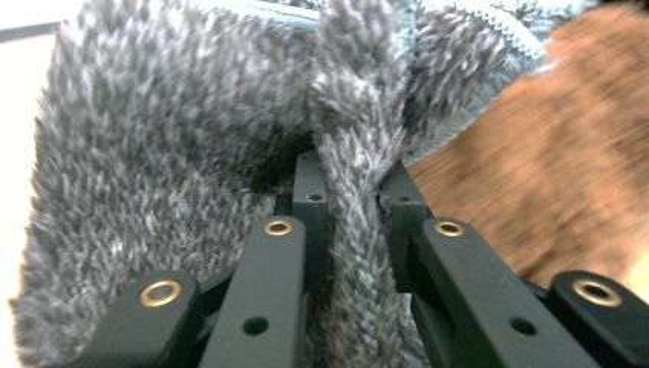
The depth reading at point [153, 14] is 3.7 inches.
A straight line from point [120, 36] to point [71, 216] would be 2.2 inches long.
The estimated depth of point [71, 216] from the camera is 3.9 inches.
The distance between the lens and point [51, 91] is 3.6 inches.
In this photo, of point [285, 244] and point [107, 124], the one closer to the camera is point [285, 244].
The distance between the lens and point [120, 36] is 3.6 inches.
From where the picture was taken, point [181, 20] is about 4.0 inches away.
